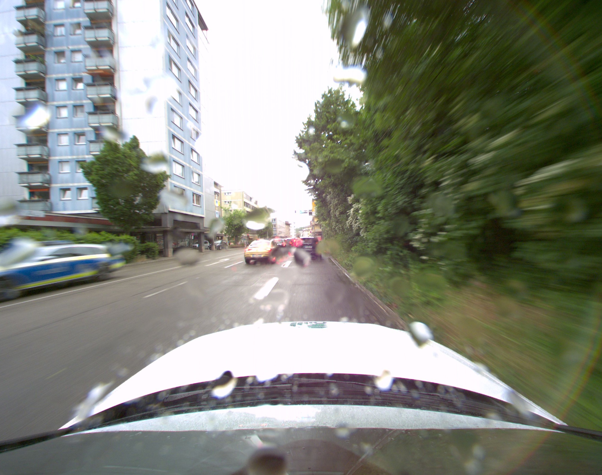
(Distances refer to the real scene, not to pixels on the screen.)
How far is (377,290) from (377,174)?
127 inches

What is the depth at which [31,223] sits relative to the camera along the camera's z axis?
1316 cm

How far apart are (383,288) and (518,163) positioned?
343 cm

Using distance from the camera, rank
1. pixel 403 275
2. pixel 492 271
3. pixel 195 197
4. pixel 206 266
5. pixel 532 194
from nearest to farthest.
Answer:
pixel 532 194 → pixel 492 271 → pixel 403 275 → pixel 206 266 → pixel 195 197

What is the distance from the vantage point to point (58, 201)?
75.1ft

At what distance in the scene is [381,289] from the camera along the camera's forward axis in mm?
5083

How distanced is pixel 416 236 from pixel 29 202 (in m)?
34.5

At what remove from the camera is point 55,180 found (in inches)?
901

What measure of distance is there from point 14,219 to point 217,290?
1784 centimetres

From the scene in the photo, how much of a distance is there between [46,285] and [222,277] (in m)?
5.09

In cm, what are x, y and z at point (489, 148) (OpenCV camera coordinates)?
(194, -91, 236)

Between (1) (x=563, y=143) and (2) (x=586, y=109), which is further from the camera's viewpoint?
(1) (x=563, y=143)

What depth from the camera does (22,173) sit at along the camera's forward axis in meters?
22.1

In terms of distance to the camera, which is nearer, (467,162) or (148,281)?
(467,162)

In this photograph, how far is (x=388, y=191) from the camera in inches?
217

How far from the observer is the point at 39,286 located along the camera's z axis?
6.79 meters

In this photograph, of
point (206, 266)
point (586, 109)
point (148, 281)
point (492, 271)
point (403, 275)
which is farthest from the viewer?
point (206, 266)

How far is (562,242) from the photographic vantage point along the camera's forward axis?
2.04m

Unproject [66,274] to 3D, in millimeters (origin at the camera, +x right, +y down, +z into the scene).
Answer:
(-8018, 1259, 7575)

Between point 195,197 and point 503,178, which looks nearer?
point 503,178

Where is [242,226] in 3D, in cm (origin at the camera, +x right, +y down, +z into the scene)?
(-1281, -188, 4584)

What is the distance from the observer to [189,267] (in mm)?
12212

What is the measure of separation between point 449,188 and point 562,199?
5.15 feet
